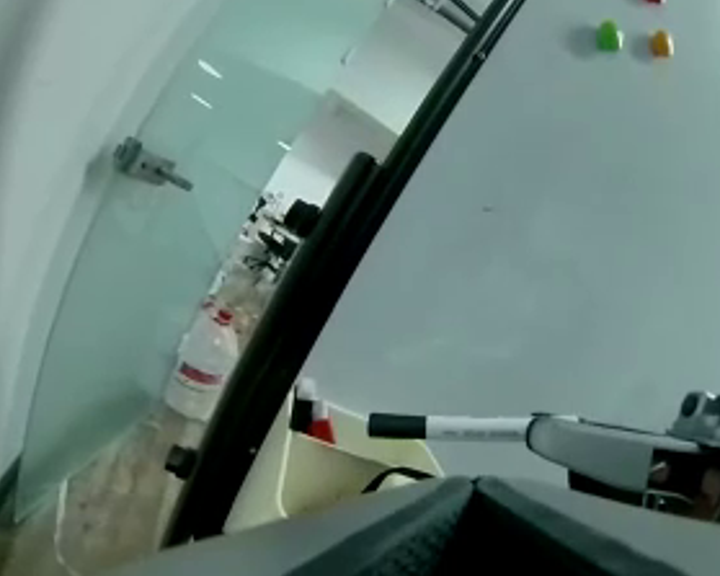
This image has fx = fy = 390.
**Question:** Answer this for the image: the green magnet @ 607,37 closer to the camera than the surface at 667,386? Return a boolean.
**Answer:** true

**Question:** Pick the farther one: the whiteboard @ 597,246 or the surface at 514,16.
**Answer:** That's the whiteboard @ 597,246.

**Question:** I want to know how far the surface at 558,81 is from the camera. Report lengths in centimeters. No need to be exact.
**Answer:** Roughly 27 centimeters from the viewpoint.

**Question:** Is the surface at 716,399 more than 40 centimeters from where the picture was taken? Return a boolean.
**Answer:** false

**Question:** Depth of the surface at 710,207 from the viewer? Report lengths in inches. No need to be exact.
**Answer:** I'd estimate 13 inches.

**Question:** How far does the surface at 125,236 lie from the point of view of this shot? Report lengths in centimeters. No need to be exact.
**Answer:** It's about 92 centimeters away.

